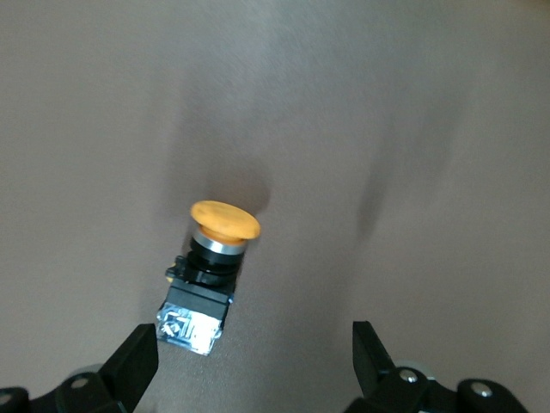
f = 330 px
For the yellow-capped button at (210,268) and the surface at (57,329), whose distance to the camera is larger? surface at (57,329)
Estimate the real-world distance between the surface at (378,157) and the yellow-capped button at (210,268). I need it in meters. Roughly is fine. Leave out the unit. 0.11
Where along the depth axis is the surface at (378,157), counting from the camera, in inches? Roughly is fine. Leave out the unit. 8
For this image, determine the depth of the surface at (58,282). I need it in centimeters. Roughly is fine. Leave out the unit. 20
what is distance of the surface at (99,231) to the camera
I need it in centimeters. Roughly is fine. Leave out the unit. 20
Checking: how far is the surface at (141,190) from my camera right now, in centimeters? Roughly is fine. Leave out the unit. 19
